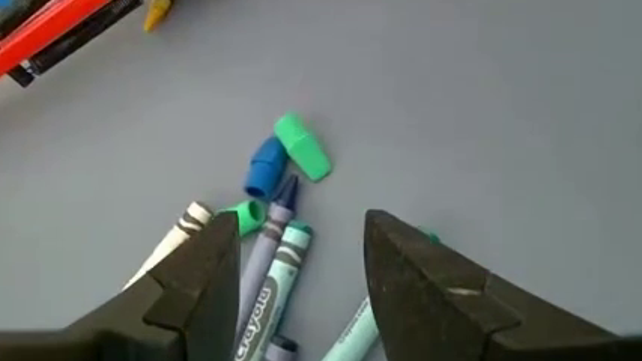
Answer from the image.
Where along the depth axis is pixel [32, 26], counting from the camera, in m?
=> roughly 0.195 m
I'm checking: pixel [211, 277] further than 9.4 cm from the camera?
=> no
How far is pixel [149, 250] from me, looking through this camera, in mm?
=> roughly 181 mm
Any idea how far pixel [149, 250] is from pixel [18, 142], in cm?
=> roughly 10.7 cm
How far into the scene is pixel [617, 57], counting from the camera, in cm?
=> roughly 15.2 cm
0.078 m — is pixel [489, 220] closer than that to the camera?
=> no
